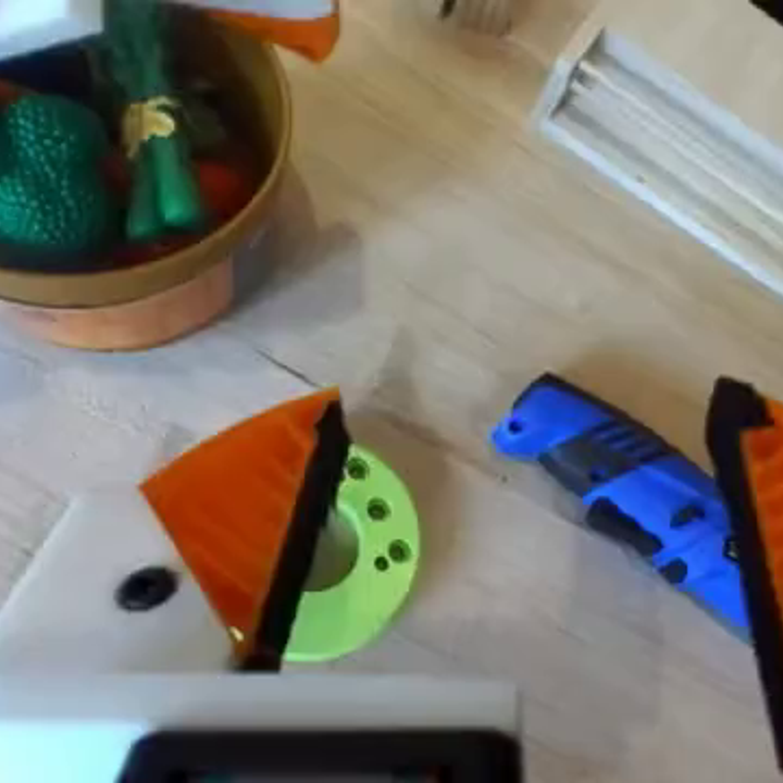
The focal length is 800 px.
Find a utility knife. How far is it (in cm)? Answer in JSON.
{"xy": [638, 490], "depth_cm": 33.6}
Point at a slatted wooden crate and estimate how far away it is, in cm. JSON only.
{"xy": [736, 162], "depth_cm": 41.9}
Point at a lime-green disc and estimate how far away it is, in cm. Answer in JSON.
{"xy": [355, 553], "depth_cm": 32.2}
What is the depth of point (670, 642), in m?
0.36
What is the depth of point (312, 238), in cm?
38.2
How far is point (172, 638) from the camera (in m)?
0.11
